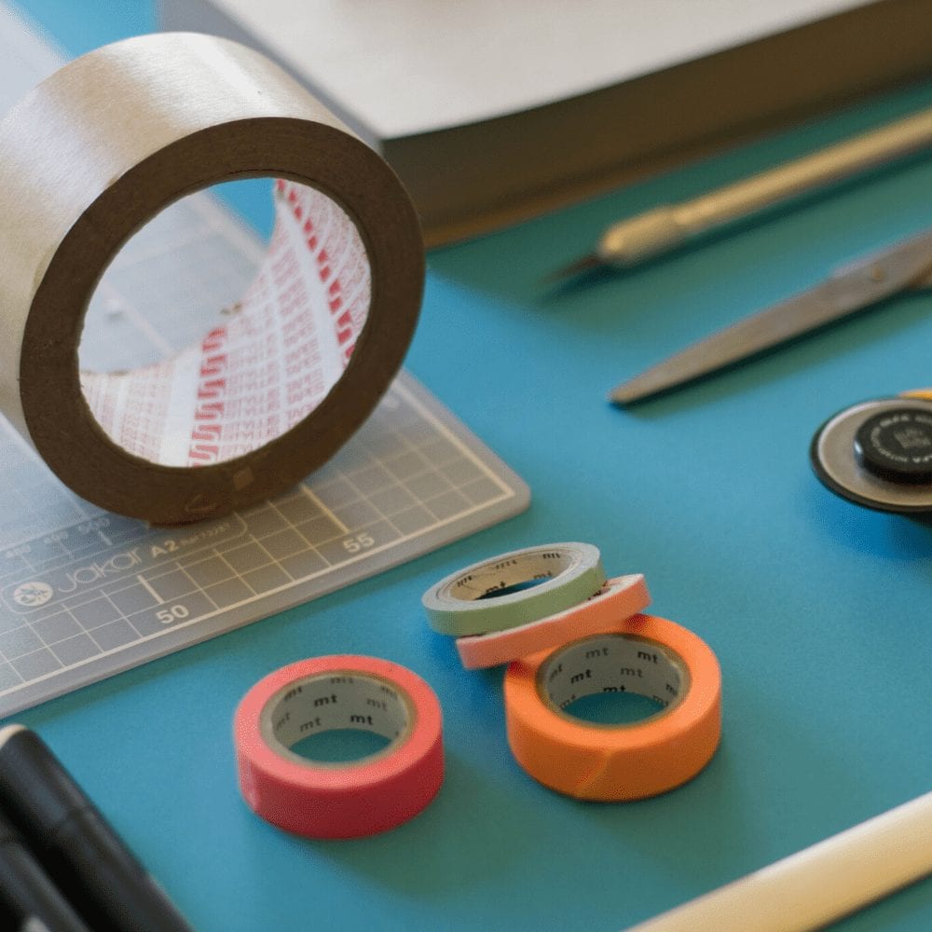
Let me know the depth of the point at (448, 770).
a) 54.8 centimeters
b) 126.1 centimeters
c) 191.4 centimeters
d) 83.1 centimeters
a)
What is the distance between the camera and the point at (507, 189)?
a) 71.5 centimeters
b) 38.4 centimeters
a)
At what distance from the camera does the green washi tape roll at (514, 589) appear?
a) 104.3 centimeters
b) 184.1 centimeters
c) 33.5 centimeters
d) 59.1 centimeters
d)
